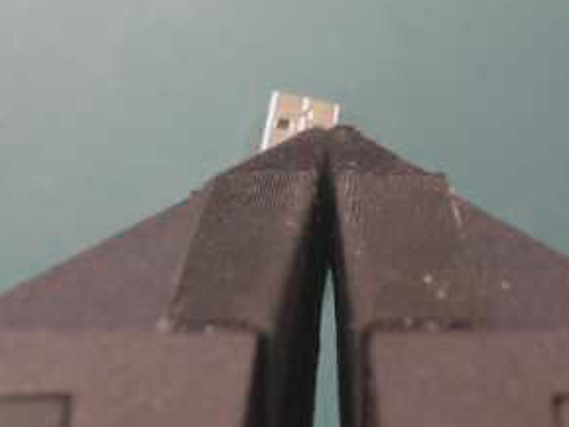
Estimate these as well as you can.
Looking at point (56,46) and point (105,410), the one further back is point (56,46).
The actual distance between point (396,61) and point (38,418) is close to 0.156 m.
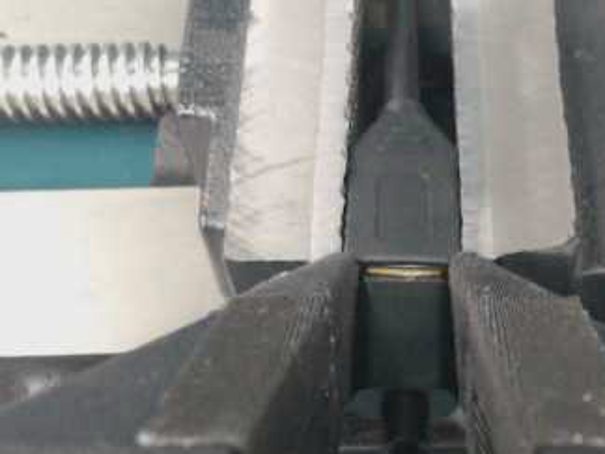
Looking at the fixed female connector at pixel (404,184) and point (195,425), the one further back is the fixed female connector at pixel (404,184).
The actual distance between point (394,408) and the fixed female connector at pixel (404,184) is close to 0.032 m.
